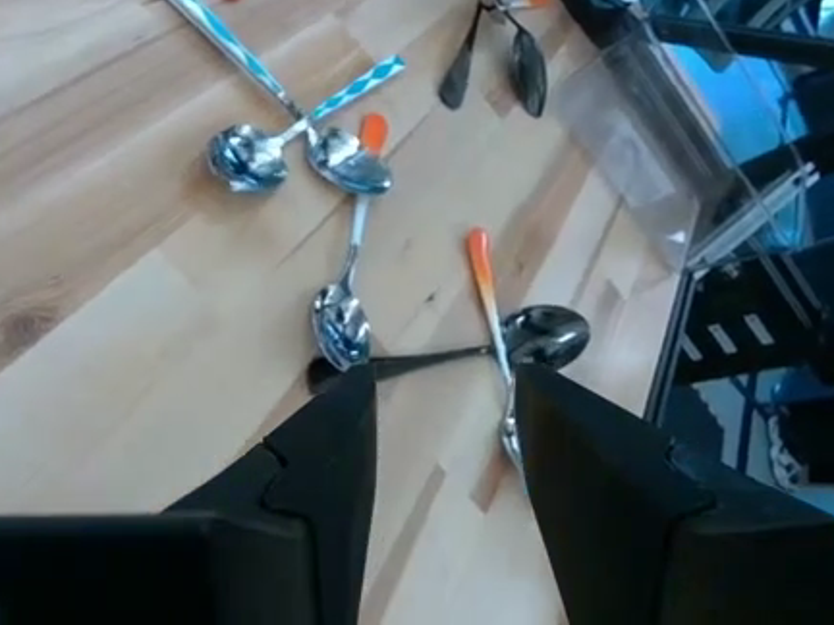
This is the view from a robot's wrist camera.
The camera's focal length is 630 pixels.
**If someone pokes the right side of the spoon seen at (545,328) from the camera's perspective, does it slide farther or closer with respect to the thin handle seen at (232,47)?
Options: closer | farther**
closer

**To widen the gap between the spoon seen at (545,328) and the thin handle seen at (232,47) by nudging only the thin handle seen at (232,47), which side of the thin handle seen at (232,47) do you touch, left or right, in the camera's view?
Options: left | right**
right

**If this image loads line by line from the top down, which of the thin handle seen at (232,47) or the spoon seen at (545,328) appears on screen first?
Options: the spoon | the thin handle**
the thin handle

